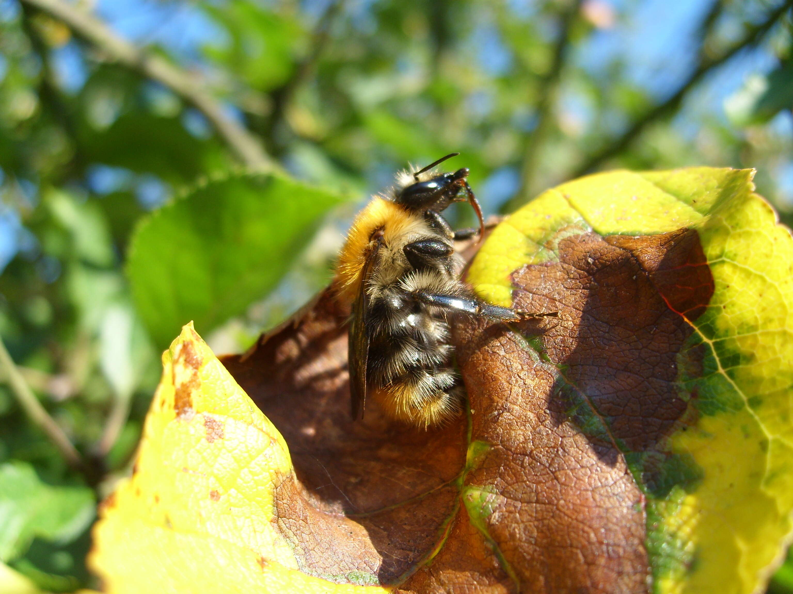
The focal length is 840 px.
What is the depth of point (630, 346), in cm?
5.1
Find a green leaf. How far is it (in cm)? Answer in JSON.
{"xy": [219, 249], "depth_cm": 7.4}
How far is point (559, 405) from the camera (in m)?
0.05
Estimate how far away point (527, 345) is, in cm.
5.3
